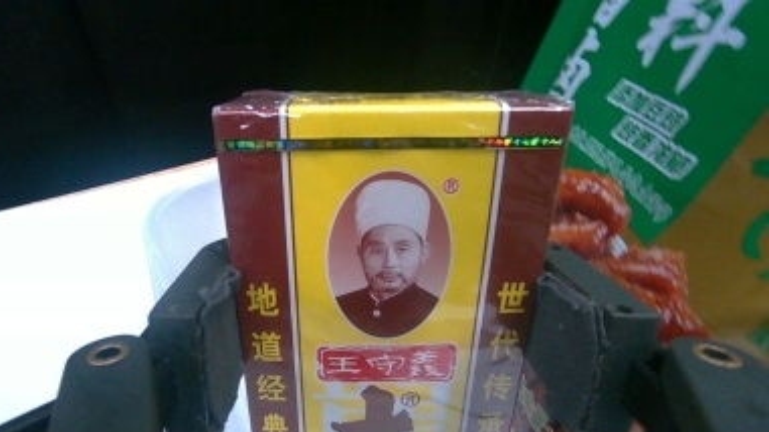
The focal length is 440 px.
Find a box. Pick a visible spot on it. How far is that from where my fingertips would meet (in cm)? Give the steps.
Where the fingertips would meet: pixel (374, 275), depth ≈ 11.2 cm
Box: pixel (390, 186), depth ≈ 7.8 cm
Ahead = object depth - fingertip depth = 7.8 - 11.2 = -3.4 cm
Right of the fingertips ≈ 0.0 cm
Down from the fingertips ≈ -1.8 cm
Straight-line distance = √(ahead² + right² + down²) = √((-3.4)² + 0.0² + (-1.8)²) = 3.8 cm
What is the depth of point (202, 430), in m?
0.073
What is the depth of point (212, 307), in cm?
7.4
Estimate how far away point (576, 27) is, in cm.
14.8
